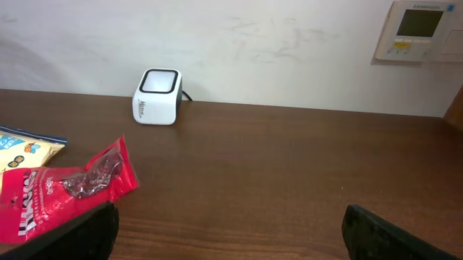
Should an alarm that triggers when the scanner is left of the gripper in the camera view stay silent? no
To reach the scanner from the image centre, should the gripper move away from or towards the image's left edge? towards
